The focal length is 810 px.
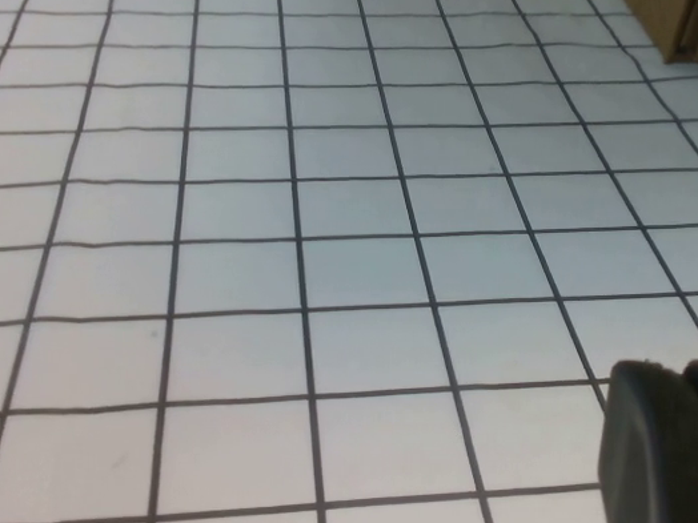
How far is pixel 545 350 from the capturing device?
28.4 centimetres

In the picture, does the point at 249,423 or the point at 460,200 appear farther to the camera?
the point at 460,200

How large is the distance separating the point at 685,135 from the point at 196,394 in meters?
0.266

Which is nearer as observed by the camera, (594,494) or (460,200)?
(594,494)

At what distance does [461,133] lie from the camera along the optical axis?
1.265 feet

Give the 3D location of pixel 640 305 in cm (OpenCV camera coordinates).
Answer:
(10.9, 1.6, 30.2)

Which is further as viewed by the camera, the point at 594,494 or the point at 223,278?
the point at 223,278

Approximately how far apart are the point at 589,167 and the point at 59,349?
237 millimetres

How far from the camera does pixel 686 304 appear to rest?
0.994 feet

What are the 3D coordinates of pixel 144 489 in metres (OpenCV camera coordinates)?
(-0.060, 0.067, 0.242)

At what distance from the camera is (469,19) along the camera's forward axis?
0.475 metres

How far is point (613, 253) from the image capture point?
0.323m

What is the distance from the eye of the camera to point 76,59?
1.399 ft

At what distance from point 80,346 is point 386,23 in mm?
275

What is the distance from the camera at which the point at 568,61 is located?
44.0cm

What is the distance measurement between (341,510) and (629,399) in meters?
0.149

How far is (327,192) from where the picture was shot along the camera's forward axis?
0.349 metres

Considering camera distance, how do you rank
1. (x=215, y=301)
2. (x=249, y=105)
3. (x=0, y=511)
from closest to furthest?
(x=0, y=511) → (x=215, y=301) → (x=249, y=105)

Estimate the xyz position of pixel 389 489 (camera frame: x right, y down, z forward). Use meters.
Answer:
(0.012, 0.068, 0.243)

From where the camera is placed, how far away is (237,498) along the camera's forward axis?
240 mm

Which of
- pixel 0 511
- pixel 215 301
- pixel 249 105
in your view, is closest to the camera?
pixel 0 511

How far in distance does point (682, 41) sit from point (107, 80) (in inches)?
11.88

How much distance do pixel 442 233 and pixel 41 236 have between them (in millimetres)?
159
